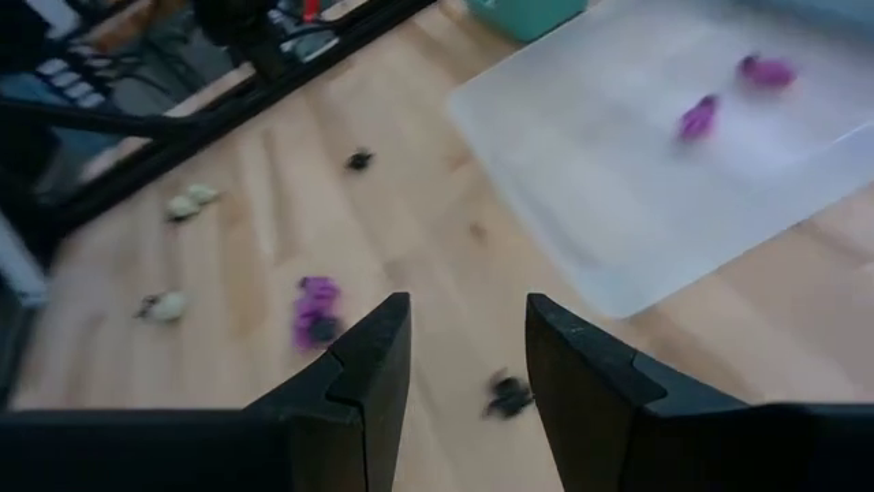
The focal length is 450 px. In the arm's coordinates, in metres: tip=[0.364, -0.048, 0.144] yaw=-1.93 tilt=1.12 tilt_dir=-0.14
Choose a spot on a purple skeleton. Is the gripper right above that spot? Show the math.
Purple skeleton: at (317, 325)
Where the gripper would land: (579, 471)
Gap right in the image ≈ -0.154 m
Gap up in the image ≈ 0.103 m
Image right, in the arm's axes = (cos(yaw), sin(yaw)) = (cos(-1.93), sin(-1.93)) = (-0.352, -0.936)
Image up, in the arm's axes = (-sin(yaw), cos(yaw)) = (0.936, -0.352)
Move = gap right · image right + gap up · image up = -0.154 · (-0.352, -0.936) + 0.103 · (0.936, -0.352) = (0.151, 0.108) m
Target = tip + move = (0.364, -0.048) + (0.151, 0.108) = (0.515, 0.060) m
Distance to move = √(0.151² + 0.108²) = 0.186 m
Lined up (within 0.02 m)? 0.186 ≥ 0.02, so no
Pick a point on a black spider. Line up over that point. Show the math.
Black spider: at (511, 391)
Where the gripper would land: (579, 471)
Gap right in the image ≈ -0.028 m
Gap up in the image ≈ 0.043 m
Image right, in the arm's axes = (cos(yaw), sin(yaw)) = (cos(-1.93), sin(-1.93)) = (-0.352, -0.936)
Image up, in the arm's axes = (-sin(yaw), cos(yaw)) = (0.936, -0.352)
Move = gap right · image right + gap up · image up = -0.028 · (-0.352, -0.936) + 0.043 · (0.936, -0.352) = (0.050, 0.011) m
Target = tip + move = (0.364, -0.048) + (0.050, 0.011) = (0.414, -0.037) m
Distance to move = √(0.050² + 0.011²) = 0.051 m
Lined up before moving (within 0.02 m)? 0.051 ≥ 0.02, so no
